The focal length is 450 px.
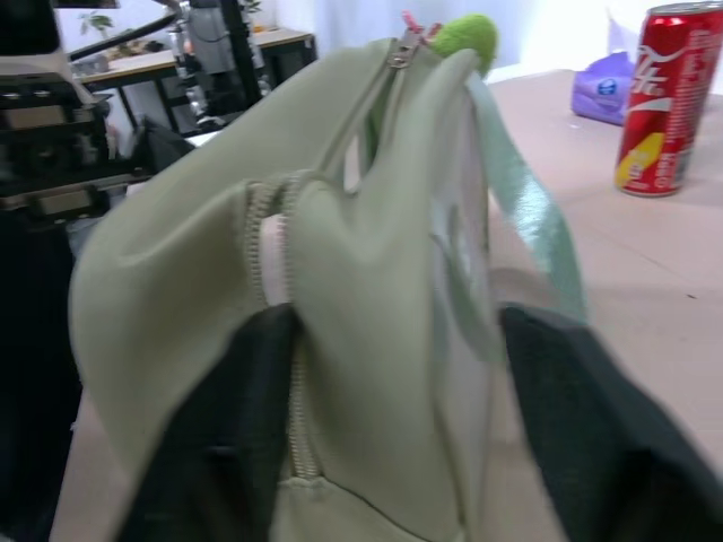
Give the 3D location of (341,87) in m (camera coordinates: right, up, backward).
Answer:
(-0.005, 0.066, -0.161)

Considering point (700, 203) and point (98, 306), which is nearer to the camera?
point (98, 306)

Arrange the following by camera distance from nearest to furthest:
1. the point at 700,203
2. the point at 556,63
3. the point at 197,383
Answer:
the point at 197,383, the point at 700,203, the point at 556,63

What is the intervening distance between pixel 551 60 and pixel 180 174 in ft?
2.957

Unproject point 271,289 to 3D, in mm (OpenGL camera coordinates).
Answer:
(-18, -4, -97)

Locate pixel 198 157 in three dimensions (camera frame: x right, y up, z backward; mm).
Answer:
(-42, 31, -120)

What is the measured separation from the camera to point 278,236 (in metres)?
0.094

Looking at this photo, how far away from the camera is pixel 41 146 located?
0.179 meters

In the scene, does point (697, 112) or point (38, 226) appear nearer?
point (38, 226)

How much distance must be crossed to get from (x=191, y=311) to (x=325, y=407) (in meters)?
0.038

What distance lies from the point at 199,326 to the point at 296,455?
0.126ft

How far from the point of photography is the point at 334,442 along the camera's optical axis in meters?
0.102

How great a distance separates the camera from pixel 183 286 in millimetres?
101

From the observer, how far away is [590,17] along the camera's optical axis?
2.382 feet

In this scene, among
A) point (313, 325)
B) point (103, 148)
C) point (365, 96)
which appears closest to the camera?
point (313, 325)

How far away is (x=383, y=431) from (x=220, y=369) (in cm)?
3.7

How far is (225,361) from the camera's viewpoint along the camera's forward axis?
7.5 centimetres

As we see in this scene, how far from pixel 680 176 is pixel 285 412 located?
1.375 feet

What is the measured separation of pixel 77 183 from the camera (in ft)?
0.634

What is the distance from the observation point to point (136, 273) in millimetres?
97

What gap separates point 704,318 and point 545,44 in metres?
0.747

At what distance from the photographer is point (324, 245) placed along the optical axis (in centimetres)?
9.1

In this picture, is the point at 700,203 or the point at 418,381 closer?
the point at 418,381
